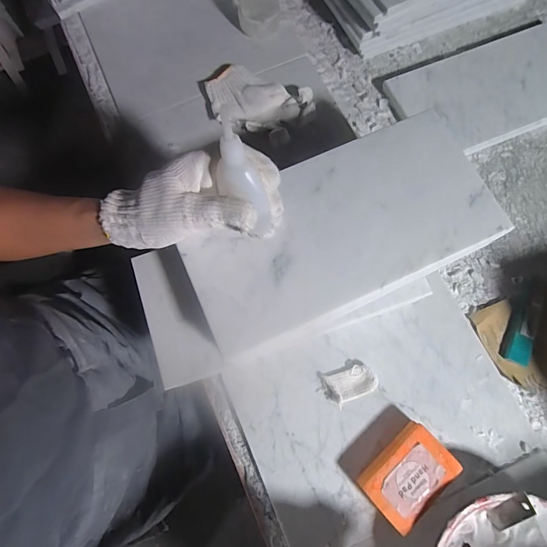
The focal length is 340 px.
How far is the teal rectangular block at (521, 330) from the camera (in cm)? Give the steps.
Endpoints: (532, 286), (513, 363)
Actual size ≈ 9.8 cm
Size in the image = √((532 - 513)² + (363 - 286)²) = 79 px
Depth = focal length · actual size / size in the image = 340 · 9.8 / 79 = 42.2 cm
